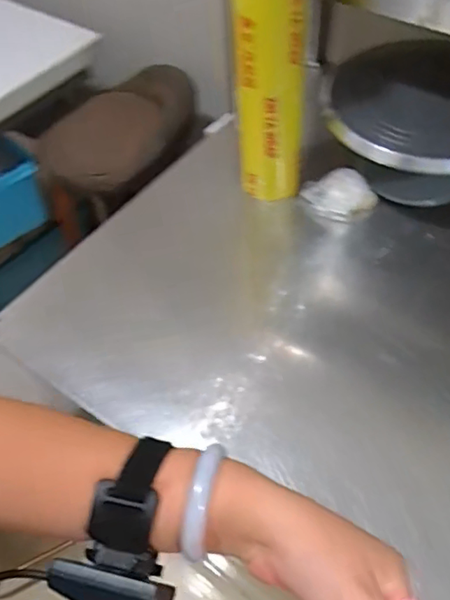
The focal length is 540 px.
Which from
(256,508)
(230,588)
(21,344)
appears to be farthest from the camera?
(230,588)

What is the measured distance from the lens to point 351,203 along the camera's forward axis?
799 mm

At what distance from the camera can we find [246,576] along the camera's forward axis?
1194 mm

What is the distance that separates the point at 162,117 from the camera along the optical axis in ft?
4.321

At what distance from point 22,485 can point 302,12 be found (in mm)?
593

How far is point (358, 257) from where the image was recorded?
78.0 centimetres

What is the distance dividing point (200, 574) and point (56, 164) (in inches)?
40.13

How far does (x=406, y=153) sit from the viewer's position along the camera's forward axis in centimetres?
72.4

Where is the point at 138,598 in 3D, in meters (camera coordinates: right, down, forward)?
(-0.048, 0.167, 0.297)

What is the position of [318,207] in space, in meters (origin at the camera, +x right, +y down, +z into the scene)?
(0.142, -0.138, 0.812)

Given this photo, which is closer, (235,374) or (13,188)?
(235,374)

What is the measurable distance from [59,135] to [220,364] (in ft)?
2.966

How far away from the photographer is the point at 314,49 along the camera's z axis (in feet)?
3.541

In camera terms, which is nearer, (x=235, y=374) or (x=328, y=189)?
(x=235, y=374)

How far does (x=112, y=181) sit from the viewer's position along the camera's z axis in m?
1.180

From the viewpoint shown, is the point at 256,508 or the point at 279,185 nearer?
the point at 256,508

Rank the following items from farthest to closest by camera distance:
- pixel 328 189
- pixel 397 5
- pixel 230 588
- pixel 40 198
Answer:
pixel 40 198 > pixel 230 588 > pixel 328 189 > pixel 397 5

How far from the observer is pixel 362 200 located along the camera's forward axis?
2.621 ft

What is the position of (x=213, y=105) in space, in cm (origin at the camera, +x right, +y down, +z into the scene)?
(-2.5, -44.7, 125.7)

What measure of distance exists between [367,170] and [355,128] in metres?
0.104

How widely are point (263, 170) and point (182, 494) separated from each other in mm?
597

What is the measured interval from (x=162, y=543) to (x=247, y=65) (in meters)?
0.587

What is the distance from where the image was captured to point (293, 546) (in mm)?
269
